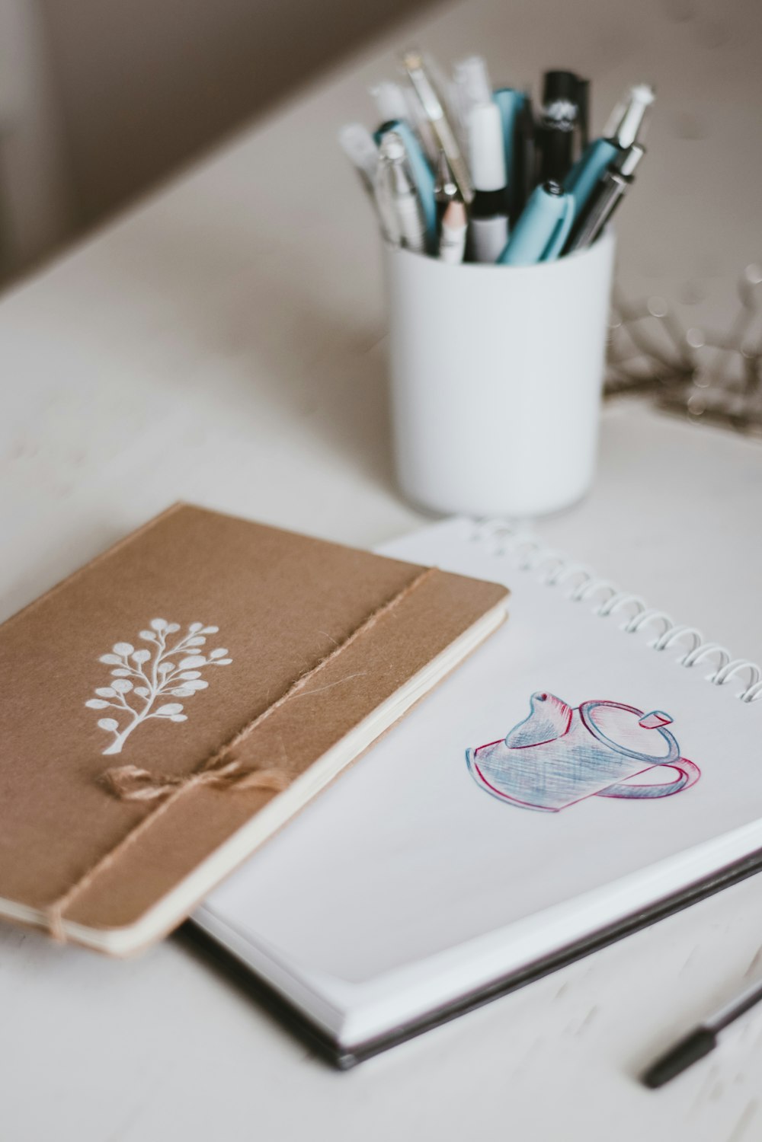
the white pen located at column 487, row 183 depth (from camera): 68.0 cm
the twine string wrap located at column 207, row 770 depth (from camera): 55.8 cm
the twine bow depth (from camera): 55.3 cm
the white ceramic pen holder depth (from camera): 70.3 cm
